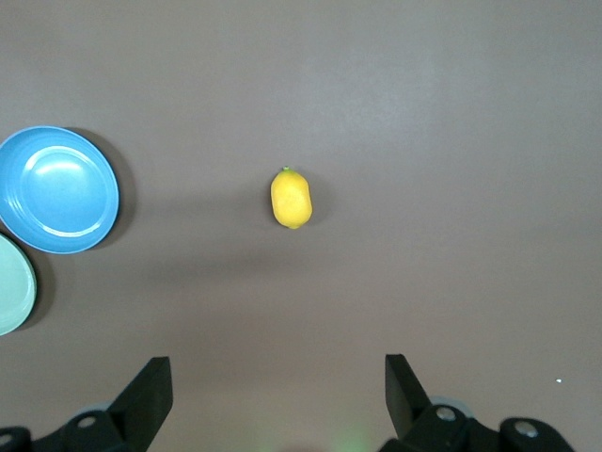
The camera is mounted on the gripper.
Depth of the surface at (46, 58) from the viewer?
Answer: Looks like 0.538 m.
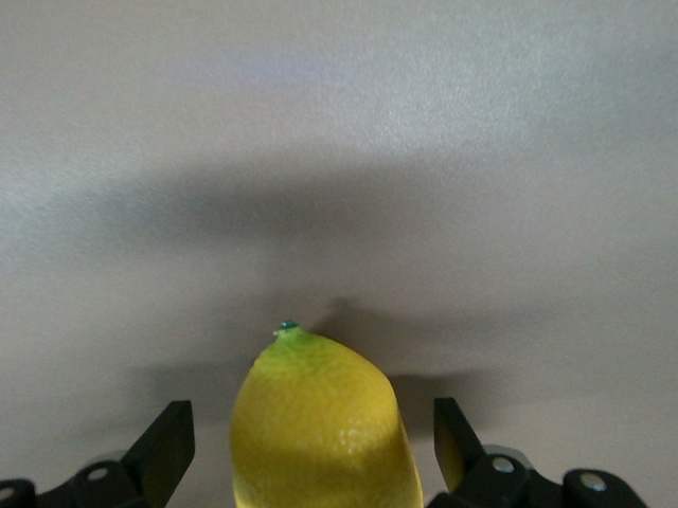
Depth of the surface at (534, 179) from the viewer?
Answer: Looks like 0.141 m.
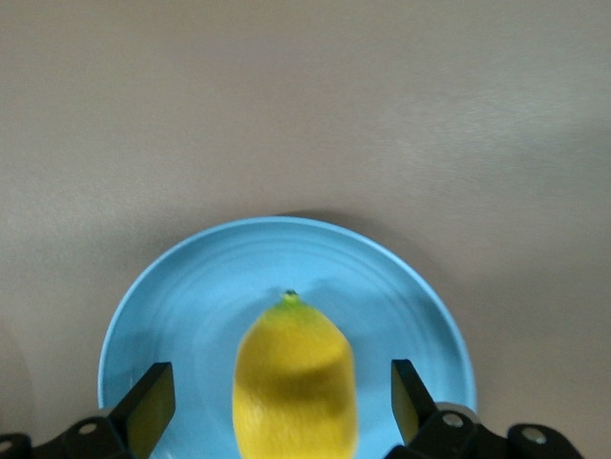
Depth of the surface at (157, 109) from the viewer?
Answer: Looks like 0.207 m.
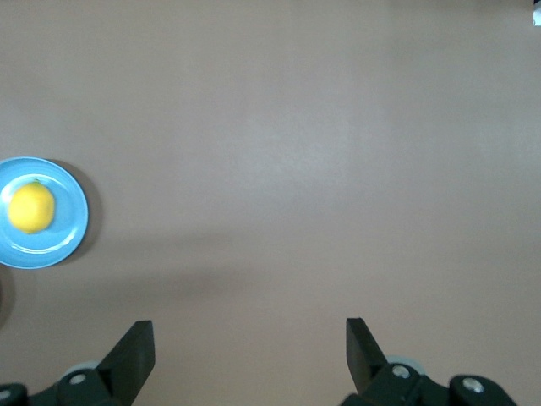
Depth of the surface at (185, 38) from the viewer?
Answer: Looks like 0.604 m.
